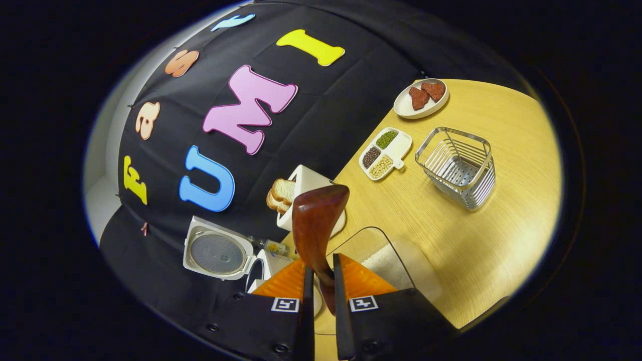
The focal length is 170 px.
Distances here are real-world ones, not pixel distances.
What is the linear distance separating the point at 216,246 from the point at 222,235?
0.06m

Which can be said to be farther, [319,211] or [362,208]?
[362,208]

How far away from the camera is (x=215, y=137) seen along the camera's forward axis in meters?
0.57

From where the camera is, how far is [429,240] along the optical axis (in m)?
0.21

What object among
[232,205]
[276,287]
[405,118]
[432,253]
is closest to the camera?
[276,287]

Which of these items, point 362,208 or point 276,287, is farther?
point 362,208

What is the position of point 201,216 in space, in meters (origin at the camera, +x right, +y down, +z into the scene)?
(-0.646, 0.199, 0.680)

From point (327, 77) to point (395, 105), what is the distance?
30.0 cm

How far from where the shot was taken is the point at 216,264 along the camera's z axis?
40.0 cm

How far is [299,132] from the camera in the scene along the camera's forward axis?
61.5 centimetres

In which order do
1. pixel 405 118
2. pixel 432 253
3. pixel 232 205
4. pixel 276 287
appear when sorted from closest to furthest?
1. pixel 276 287
2. pixel 432 253
3. pixel 405 118
4. pixel 232 205

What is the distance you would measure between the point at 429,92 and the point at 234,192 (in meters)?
0.90

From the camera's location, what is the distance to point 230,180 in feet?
2.19

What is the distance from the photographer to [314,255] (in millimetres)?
98

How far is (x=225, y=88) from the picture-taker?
18.40 inches

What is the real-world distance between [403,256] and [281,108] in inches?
25.95

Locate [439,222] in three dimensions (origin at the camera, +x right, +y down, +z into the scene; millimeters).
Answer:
(202, 75, 213)

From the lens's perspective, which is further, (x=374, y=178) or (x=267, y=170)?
(x=267, y=170)

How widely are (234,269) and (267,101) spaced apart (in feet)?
2.37

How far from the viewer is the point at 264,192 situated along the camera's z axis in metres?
0.72

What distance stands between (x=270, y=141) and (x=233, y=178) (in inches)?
10.47

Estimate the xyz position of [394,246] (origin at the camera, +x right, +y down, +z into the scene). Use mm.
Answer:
(142, 138, 266)

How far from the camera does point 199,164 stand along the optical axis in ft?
1.99
